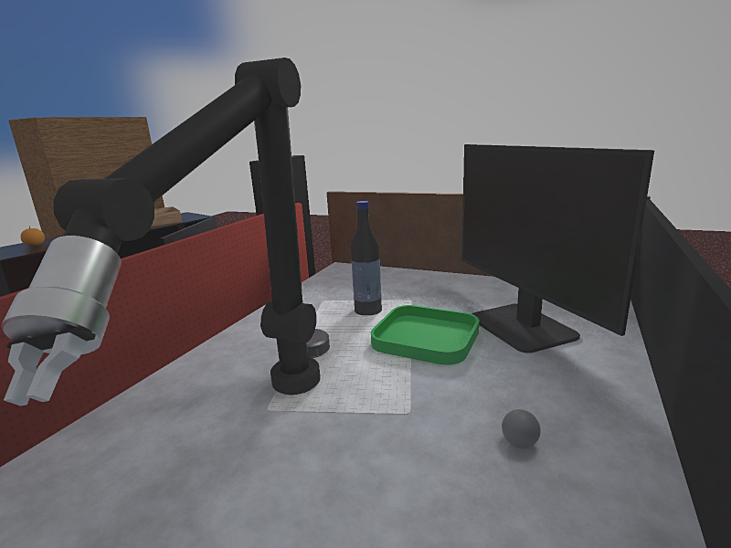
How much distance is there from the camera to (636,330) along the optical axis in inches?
39.70

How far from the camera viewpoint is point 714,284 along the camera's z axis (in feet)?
1.895

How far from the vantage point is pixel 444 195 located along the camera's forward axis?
4.546 ft

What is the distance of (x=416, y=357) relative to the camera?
36.59 inches

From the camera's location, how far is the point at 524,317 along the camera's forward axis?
3.420 feet

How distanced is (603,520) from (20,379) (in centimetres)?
67.1

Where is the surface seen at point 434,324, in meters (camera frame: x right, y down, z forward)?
(0.173, 0.127, 1.081)

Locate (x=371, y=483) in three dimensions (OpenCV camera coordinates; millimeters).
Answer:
(9, 300, 616)

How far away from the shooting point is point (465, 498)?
22.98 inches

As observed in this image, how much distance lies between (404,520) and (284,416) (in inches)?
11.64

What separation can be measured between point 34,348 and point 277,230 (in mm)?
397

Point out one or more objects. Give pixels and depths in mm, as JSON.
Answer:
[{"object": "bottle", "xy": [365, 266], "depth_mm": 1114}, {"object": "ball", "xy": [521, 428], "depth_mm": 642}, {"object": "monitor", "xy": [555, 235], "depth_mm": 895}, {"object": "tray", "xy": [426, 333], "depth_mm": 1036}]

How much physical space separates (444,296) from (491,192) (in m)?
0.341

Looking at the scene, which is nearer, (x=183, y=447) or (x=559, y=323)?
(x=183, y=447)

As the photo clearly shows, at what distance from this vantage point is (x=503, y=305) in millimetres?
1180

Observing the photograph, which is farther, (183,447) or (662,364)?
(662,364)

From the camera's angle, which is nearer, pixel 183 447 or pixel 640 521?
pixel 640 521

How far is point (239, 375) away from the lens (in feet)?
2.977
